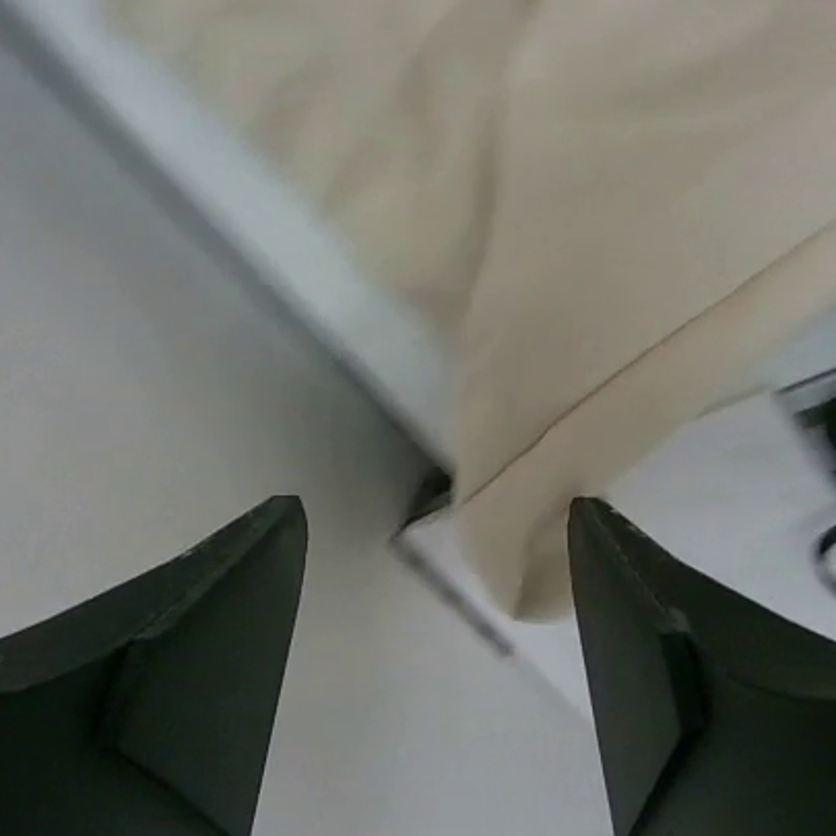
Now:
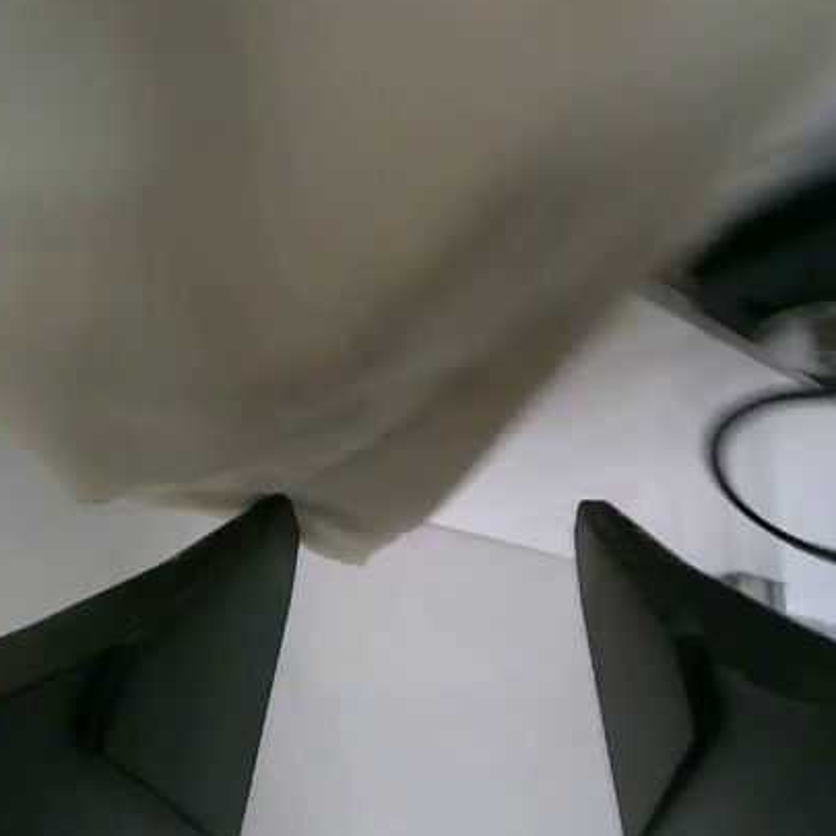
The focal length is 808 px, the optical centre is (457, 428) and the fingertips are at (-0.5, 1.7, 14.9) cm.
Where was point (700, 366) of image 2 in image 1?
[812, 509]
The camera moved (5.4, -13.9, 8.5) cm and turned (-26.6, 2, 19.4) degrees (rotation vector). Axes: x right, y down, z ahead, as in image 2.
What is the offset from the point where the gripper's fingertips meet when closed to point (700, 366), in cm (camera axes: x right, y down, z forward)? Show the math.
In image 1: (812, 509)
Lens distortion: small
With the camera's turn undone = (812, 509) rotated by (26.6, -2, -19.4) degrees = (752, -5)
Shift in y = -5 - 366 = -371 px
Pixels from centre = -5 - 428 = -433 px
Depth = (focal length · move down - pixels from centre · move ahead) / shift = (808 · (-13.9) - (-433) · 8.5) / (-371) = (-11231.2 - (-3680.5)) / (-371) = -7550.7 / (-371) = 20.4 cm
Right of the camera = (x - centre x) · depth / focal length = (700 - 457) · 20.4 / 808 = 6.1 cm
Down from the camera = (y - centre y) · depth / focal length = (366 - 428) · 20.4 / 808 = -1.6 cm
Offset = (right, down, depth) - fingertips = (6.1, -1.6, 20.4) - (-0.5, 1.7, 14.9) = (6.6, -3.3, 5.5) cm
Between the fingers? no
